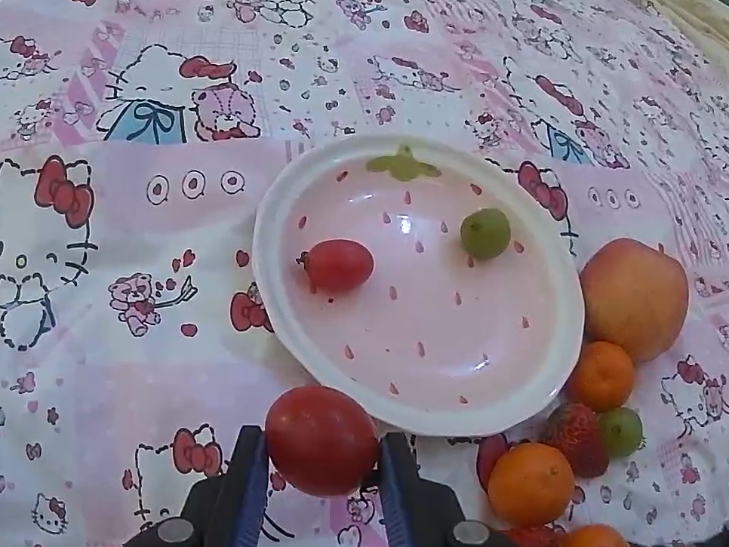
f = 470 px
**Tell me how wide the small red tomato at (319,436) is. Reply in plain English.**
The physical width of the small red tomato at (319,436) comes out to 3.1 cm.

**How far is the strawberry at (571,429) from the small red tomato at (319,436)? Reply in plain English.**
The Euclidean distance from the strawberry at (571,429) to the small red tomato at (319,436) measures 16.4 cm.

**Estimate the camera's range to the strawberry at (571,429). Reply in plain English.**
From the viewpoint of this photo, the strawberry at (571,429) is 21.1 cm away.

